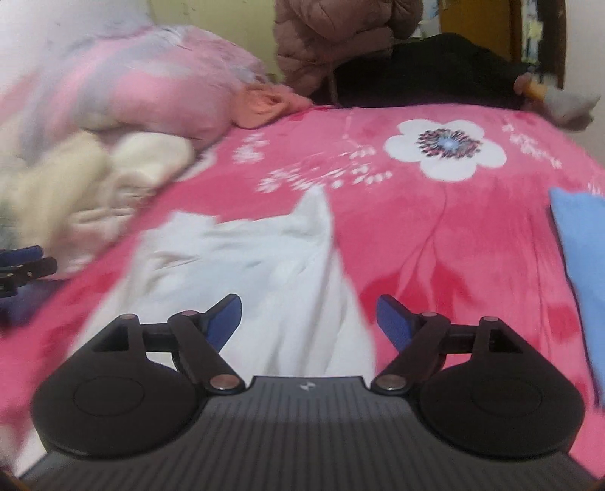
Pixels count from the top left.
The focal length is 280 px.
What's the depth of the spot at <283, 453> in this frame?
4 centimetres
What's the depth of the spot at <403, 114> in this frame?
58 centimetres
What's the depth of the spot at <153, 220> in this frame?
46 centimetres
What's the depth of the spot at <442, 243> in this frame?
30 centimetres
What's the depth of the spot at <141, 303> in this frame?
33 centimetres
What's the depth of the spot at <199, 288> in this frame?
32 centimetres
